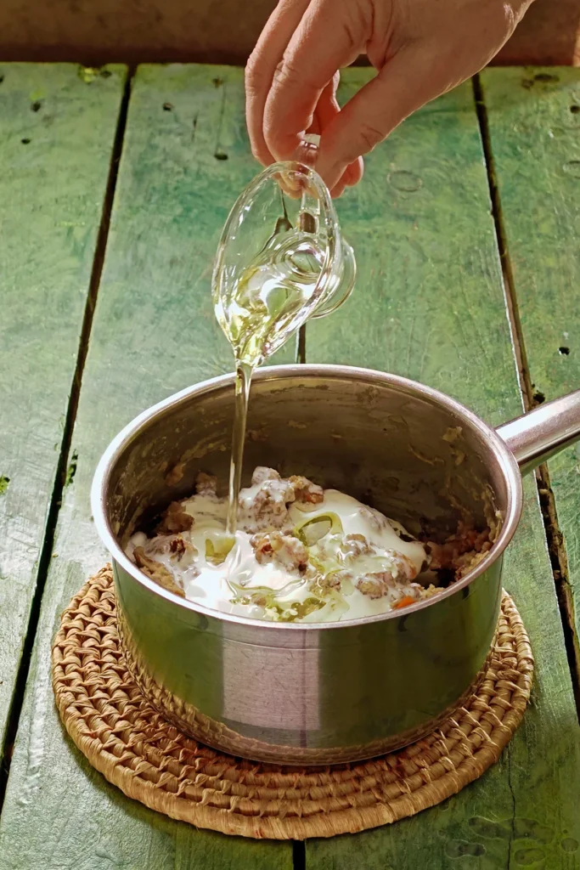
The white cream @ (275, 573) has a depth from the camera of 0.664 metres.
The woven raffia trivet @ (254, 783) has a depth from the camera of 0.612 metres.
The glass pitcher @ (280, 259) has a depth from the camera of 0.724 metres.
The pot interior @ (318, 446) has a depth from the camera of 0.726 metres.
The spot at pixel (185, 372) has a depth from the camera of 0.833 metres.
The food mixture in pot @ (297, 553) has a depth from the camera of 0.666 metres.
